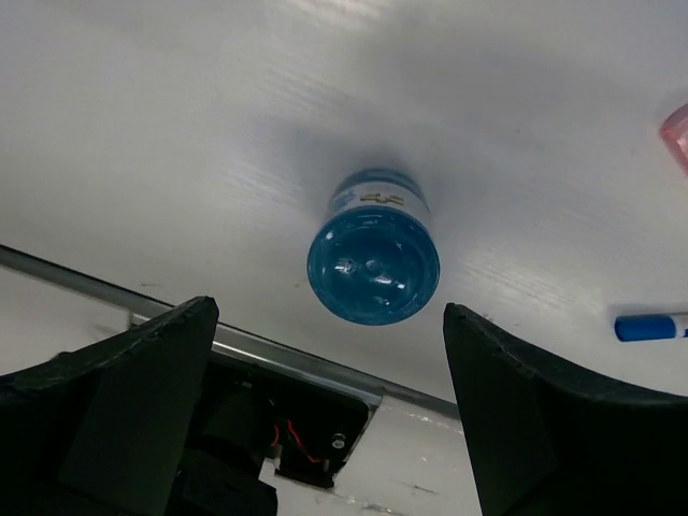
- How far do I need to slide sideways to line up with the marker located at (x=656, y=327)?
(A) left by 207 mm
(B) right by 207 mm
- (B)
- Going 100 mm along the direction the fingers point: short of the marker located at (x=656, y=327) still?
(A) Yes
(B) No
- (B)
